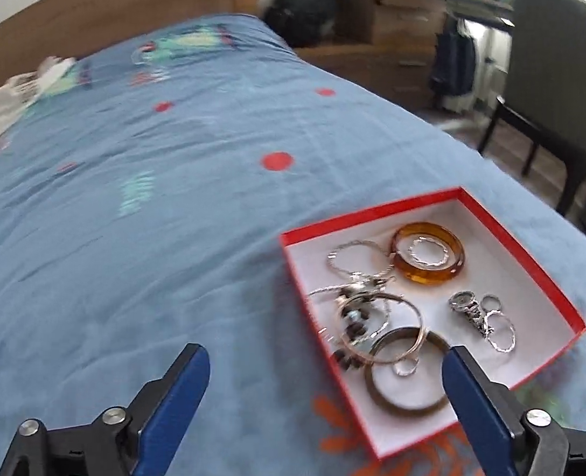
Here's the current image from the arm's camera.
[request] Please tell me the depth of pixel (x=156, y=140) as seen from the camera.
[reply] ~52.9 cm.
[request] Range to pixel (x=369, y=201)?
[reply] ~36.1 cm.
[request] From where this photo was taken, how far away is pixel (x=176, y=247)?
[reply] ~33.4 cm.
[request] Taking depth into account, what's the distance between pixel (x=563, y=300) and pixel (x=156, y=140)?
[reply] ~60.8 cm.
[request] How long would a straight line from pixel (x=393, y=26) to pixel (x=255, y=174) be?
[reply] ~142.7 cm.
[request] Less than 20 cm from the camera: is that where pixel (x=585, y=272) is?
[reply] Nope.
